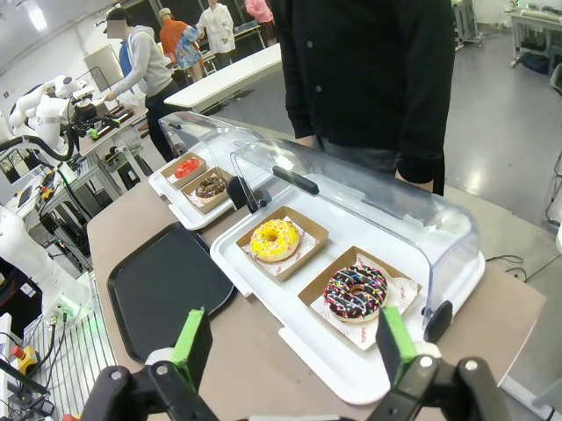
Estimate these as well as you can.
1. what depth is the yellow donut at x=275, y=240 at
The camera is 58.4 centimeters from the yellow donut at x=275, y=240.
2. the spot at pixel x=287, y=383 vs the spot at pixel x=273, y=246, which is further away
I'd go with the spot at pixel x=273, y=246.
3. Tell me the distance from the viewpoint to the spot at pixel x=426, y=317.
Around 34.0 centimeters.
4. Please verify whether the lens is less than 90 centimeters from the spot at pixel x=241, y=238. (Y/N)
Y
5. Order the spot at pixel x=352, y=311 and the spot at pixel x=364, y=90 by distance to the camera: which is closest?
Going with the spot at pixel x=352, y=311.
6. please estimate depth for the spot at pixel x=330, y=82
It's 55.8 centimeters away.
